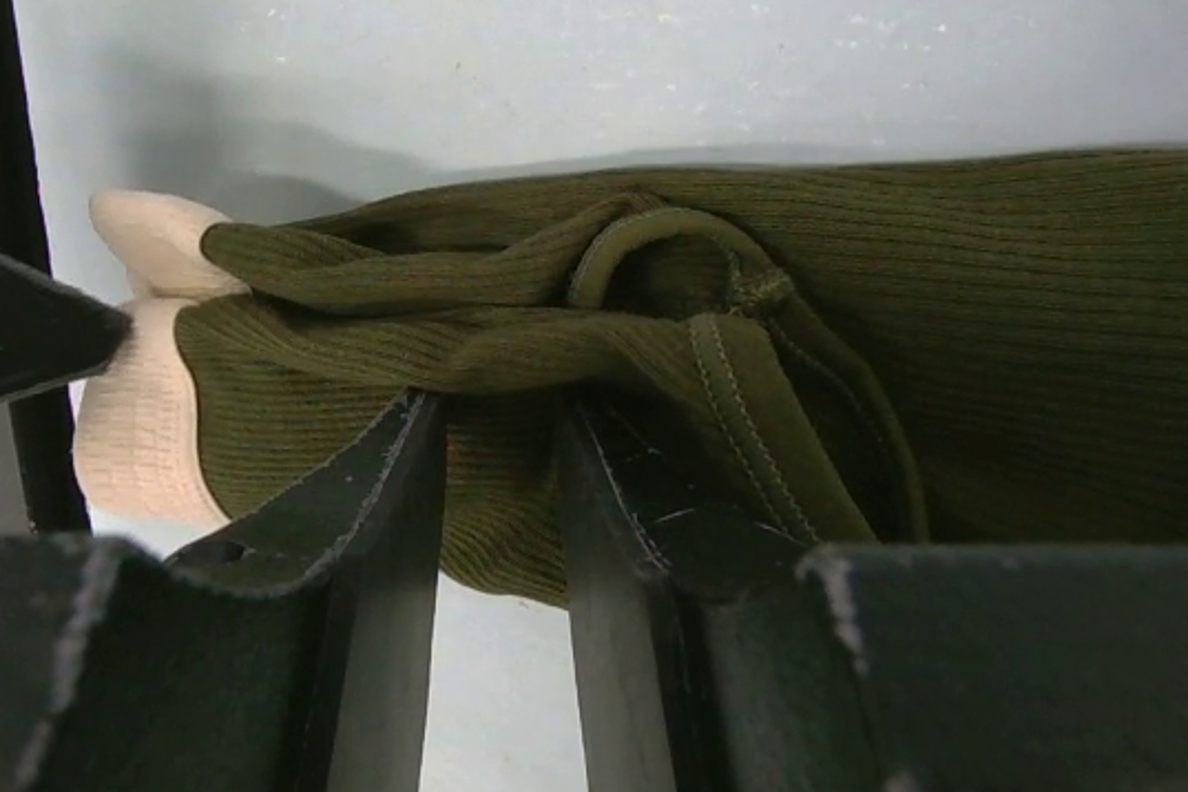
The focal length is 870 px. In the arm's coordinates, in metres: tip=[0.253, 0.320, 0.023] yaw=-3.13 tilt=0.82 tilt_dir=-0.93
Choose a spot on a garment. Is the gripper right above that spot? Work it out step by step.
Garment: at (943, 352)
Spot straight below the gripper: (500, 390)
Gap right in the image ≈ 0.067 m
Gap up in the image ≈ 0.017 m
Image right, in the arm's axes = (cos(yaw), sin(yaw)) = (cos(-3.13), sin(-3.13)) = (-1.000, -0.012)
Image up, in the arm's axes = (-sin(yaw), cos(yaw)) = (0.012, -1.000)
Move = gap right × image right + gap up × image up = 0.067 × (-1.000, -0.012) + 0.017 × (0.012, -1.000) = (-0.067, -0.018) m
Target = tip + move = (0.253, 0.320) + (-0.067, -0.018) = (0.186, 0.302) m
Distance to move = √((-0.067)² + (-0.018)²) = 0.069 m
Lined up (within 0.02 m)? 0.069 ≥ 0.02, so no
